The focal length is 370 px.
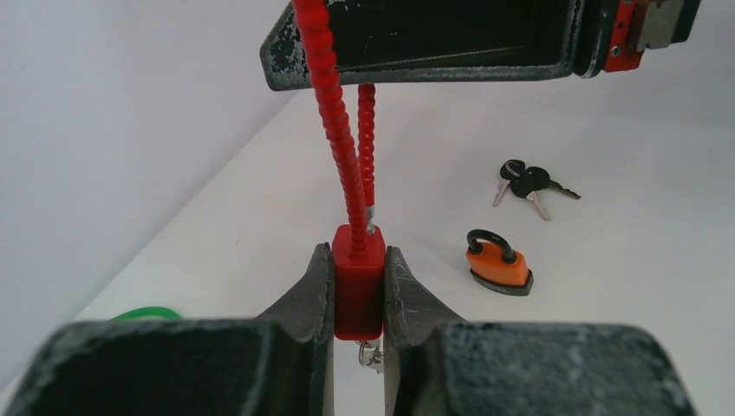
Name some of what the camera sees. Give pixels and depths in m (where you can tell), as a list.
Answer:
- red cable lock [358,299]
- small orange padlock [498,265]: 0.273 m

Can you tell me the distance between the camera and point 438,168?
0.410m

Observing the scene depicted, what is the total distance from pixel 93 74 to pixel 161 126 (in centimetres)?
10.2

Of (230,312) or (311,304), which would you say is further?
(230,312)

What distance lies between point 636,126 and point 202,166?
0.585m

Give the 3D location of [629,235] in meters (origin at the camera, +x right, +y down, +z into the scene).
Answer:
(0.199, 0.020, 0.282)

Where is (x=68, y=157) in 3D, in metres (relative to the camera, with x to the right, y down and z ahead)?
(-0.397, -0.068, 0.485)

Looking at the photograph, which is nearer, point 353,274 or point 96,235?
point 353,274

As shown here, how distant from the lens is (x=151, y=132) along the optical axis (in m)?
0.543

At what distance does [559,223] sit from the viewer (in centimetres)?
31.3

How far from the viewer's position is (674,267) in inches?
10.11

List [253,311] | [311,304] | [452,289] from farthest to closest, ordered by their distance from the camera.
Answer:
[253,311] > [452,289] > [311,304]

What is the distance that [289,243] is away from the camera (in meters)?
0.439

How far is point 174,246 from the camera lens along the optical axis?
21.23 inches

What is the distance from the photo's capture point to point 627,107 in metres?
0.354

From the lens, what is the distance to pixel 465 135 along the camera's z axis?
424 mm

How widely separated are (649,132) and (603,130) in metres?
0.036

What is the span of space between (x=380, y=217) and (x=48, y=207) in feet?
1.454
